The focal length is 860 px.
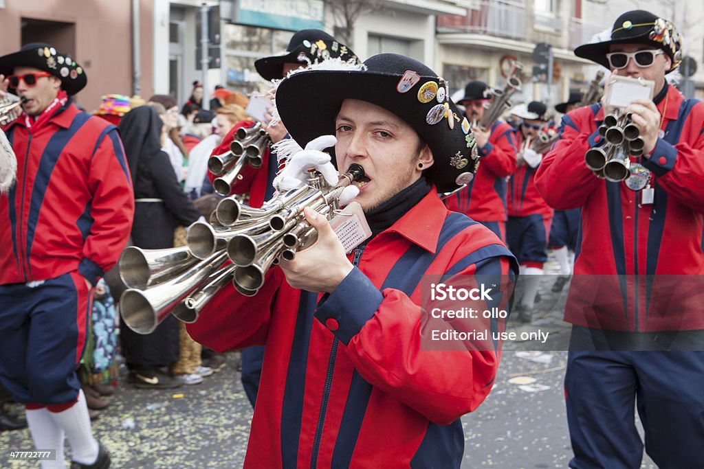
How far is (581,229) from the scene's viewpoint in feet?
12.9

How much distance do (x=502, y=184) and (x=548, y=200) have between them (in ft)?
14.6

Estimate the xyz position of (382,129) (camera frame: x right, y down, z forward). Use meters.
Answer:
(0.09, -0.29, 2.39)

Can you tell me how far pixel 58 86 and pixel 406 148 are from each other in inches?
120

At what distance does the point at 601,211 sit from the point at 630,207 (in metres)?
0.13

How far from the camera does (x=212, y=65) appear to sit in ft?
43.5

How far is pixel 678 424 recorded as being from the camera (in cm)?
351

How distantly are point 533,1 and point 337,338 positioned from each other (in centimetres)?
3288

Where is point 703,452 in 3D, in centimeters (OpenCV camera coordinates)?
(144, 89, 349)

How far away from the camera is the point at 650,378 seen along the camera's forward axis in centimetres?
354

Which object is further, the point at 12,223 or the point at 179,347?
the point at 179,347

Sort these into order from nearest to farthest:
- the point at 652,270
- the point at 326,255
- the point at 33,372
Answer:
the point at 326,255
the point at 652,270
the point at 33,372

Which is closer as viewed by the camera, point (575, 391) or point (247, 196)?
point (575, 391)

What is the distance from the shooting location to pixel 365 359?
2.05 m

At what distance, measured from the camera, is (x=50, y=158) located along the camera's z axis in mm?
4570

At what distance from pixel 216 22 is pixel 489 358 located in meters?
11.7

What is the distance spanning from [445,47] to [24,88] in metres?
24.5

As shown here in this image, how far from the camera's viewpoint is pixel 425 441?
2.27 meters

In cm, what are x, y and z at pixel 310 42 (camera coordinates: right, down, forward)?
(-22, -104, 462)

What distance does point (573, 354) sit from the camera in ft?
12.5

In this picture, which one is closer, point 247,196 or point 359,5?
point 247,196

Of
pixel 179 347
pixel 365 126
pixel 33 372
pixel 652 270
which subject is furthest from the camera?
pixel 179 347

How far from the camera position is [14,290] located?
4512 mm
